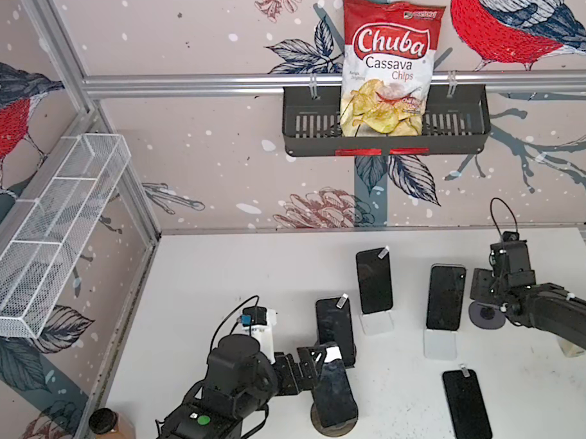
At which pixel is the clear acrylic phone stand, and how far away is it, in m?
(439, 344), 1.008 m
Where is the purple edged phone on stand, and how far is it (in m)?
(335, 324), 0.933 m
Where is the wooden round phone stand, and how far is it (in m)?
(335, 430), 0.865 m
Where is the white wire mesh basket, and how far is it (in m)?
(79, 188), 0.890 m
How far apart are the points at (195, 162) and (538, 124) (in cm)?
80.0
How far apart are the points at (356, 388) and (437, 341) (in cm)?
20.6
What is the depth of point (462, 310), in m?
0.960
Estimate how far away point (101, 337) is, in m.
1.054
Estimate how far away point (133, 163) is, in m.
1.115
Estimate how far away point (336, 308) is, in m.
0.931
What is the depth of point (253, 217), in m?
1.254
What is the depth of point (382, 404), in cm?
92.8
